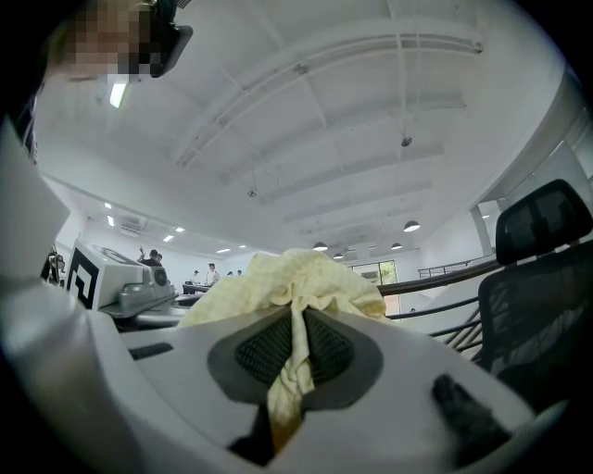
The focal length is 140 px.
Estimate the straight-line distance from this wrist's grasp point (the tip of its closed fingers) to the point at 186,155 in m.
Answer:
3.406

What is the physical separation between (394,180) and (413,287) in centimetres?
392.2

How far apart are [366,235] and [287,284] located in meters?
6.597

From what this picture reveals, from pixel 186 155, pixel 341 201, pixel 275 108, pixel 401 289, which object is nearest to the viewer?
pixel 401 289

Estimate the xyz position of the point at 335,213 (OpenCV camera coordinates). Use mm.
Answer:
(1293, -844, 5021)

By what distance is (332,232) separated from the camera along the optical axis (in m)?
6.183

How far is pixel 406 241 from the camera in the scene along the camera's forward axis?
5.398 meters

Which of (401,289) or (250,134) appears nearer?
(401,289)

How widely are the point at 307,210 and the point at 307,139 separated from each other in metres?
2.828

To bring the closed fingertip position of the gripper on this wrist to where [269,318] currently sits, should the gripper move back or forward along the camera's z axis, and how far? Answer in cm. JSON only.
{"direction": "back", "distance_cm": 2.2}

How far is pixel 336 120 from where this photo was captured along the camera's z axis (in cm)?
203.9

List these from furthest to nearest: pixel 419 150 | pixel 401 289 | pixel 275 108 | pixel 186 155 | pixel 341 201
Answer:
pixel 341 201 → pixel 419 150 → pixel 186 155 → pixel 275 108 → pixel 401 289

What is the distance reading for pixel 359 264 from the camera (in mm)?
6299

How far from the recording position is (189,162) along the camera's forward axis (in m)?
2.225

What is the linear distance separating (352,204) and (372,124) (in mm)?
2646

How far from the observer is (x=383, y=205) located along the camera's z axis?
14.878ft

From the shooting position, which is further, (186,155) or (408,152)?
(408,152)

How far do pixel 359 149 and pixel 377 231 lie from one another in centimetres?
411.4

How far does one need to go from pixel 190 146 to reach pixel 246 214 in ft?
7.537

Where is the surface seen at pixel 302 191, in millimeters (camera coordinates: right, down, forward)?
(50, -1329, 3989)

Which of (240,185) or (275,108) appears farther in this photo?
(240,185)

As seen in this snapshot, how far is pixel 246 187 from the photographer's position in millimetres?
3580

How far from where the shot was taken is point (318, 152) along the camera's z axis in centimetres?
276.8

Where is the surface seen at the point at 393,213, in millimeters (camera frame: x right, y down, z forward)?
(3544, -877, 4747)

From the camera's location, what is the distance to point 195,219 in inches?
105.78

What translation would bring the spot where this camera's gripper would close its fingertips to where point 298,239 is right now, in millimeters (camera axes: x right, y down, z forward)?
(-84, 89, 6209)

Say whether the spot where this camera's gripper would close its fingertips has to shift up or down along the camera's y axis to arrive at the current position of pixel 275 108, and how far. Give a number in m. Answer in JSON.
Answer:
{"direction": "up", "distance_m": 2.103}
